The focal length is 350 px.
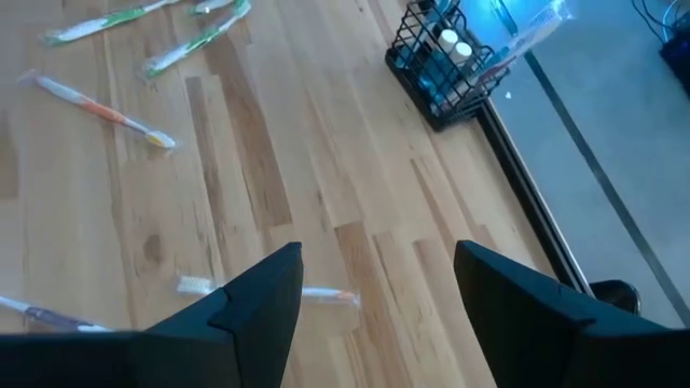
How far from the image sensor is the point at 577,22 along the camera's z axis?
2232mm

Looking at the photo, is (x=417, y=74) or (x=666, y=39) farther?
(x=666, y=39)

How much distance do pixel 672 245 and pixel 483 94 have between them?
1828 mm

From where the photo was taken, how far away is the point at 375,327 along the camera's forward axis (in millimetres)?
395

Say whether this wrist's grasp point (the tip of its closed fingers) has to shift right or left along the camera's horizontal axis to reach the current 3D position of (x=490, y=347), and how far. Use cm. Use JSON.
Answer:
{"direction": "right", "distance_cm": 2.4}

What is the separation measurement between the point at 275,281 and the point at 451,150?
1.561ft

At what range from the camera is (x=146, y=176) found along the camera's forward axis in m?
0.403

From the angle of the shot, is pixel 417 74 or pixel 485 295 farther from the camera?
pixel 417 74

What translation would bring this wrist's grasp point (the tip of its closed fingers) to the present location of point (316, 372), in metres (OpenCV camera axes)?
(-0.047, 0.168, 0.255)

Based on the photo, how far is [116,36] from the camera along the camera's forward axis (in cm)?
46.6

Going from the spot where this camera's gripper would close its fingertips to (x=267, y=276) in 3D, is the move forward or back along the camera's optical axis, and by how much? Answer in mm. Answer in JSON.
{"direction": "back", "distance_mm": 30}

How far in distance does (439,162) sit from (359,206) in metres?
0.142

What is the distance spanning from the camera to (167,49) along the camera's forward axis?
475 mm

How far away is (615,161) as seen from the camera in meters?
1.805

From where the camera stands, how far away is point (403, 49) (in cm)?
53.0

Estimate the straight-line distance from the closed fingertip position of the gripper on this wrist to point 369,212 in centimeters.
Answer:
33.9

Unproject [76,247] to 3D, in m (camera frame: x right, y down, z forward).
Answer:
(-0.286, 0.056, 0.359)

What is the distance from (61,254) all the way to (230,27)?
36.7cm

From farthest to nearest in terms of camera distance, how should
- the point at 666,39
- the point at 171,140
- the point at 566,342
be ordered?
the point at 666,39 → the point at 171,140 → the point at 566,342

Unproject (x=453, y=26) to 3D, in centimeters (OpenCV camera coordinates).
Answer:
(14.1, -23.2, 48.1)

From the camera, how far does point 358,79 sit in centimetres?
53.0

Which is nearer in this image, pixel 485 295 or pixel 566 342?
pixel 566 342

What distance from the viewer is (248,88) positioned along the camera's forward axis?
480 mm

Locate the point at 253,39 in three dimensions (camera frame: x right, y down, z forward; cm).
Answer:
(-14.5, -23.0, 51.6)

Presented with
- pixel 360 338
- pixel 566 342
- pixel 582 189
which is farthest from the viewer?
pixel 582 189

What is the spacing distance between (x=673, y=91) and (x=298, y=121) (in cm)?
271.5

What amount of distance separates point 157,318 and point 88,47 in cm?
36.3
